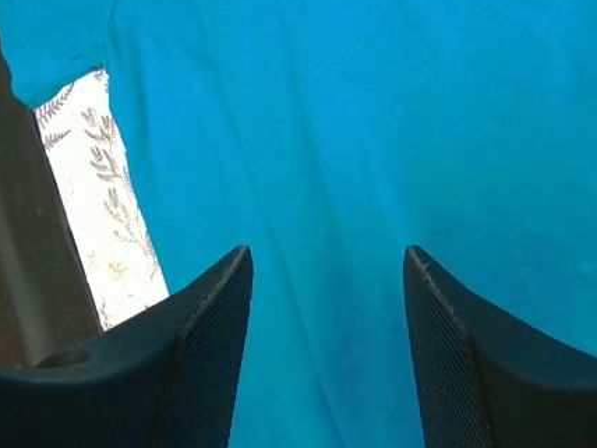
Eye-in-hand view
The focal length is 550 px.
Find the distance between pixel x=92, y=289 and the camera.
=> 312 mm
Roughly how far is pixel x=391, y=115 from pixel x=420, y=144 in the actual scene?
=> 18 mm
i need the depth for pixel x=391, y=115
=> 227 mm
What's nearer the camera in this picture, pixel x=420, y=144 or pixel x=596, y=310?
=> Pixel x=596, y=310
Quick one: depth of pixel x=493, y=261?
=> 209 mm
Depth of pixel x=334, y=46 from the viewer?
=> 239 mm
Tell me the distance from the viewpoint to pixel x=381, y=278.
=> 230 mm
